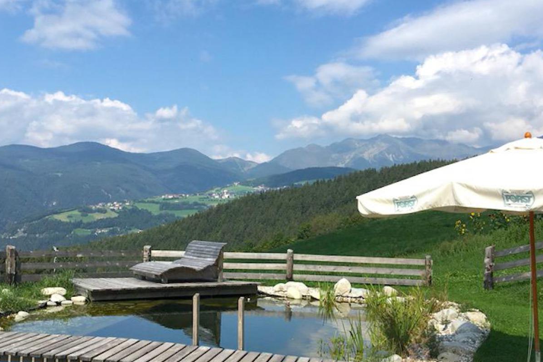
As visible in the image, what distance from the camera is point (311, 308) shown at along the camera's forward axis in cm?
1345

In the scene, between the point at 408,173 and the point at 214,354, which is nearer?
the point at 214,354

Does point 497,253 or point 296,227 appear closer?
point 497,253

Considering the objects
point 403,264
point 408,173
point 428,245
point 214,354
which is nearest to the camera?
point 214,354

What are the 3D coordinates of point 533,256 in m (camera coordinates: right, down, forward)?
(3.57, 1.04, 7.61)

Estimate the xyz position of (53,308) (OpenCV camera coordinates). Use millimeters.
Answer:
(-5175, 3033, 12478)

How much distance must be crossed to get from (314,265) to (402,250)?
316 inches

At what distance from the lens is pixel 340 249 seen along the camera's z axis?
2605cm

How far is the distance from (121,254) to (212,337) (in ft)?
22.0

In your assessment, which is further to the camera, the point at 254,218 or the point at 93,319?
the point at 254,218

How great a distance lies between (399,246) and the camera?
81.4ft

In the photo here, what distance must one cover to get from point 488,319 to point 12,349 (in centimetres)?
886

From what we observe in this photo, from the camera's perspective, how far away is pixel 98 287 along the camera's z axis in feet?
43.5

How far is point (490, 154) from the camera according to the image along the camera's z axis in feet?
22.9

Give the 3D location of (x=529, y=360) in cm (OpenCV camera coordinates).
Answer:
(374, 262, 813)

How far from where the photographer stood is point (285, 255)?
1674 cm

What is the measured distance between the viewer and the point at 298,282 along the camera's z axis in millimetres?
15656

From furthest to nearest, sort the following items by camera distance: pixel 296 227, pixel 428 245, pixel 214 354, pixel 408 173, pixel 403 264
pixel 408 173 > pixel 296 227 > pixel 428 245 > pixel 403 264 > pixel 214 354

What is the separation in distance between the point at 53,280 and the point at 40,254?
44.1 inches

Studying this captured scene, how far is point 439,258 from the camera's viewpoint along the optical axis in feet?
64.2

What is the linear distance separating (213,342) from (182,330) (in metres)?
1.08

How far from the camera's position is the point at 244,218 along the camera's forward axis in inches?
3141

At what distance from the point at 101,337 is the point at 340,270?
8829mm
